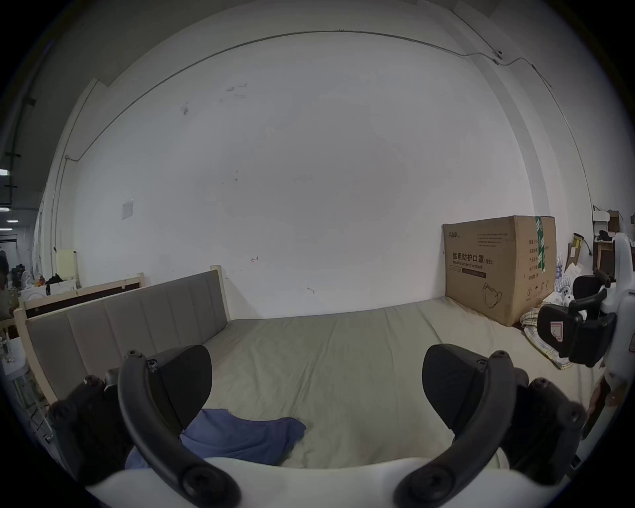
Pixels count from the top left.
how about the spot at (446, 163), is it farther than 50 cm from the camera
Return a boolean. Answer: True
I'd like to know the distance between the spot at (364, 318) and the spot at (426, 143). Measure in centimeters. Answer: 124.1 cm.
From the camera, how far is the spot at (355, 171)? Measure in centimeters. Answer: 107.1 cm.
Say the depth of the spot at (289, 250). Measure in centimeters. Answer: 112.7 cm.
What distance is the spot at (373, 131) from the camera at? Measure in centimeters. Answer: 103.9 cm.
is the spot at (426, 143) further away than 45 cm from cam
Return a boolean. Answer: True
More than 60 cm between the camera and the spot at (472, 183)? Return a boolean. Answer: True
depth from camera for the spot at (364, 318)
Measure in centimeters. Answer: 98.3 cm.
